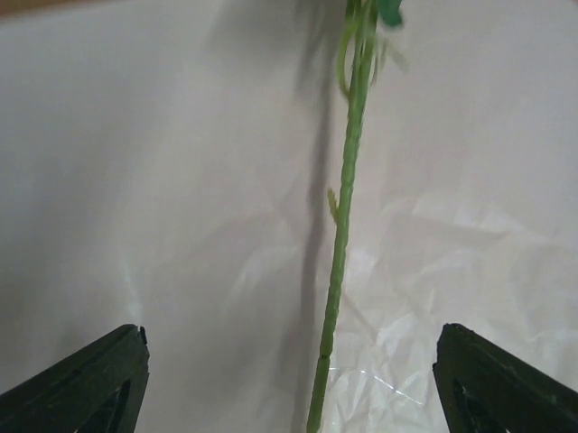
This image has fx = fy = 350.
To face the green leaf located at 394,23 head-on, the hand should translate 43 millimetres right and 84 millimetres up.
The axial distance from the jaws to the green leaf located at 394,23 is 98 millimetres.
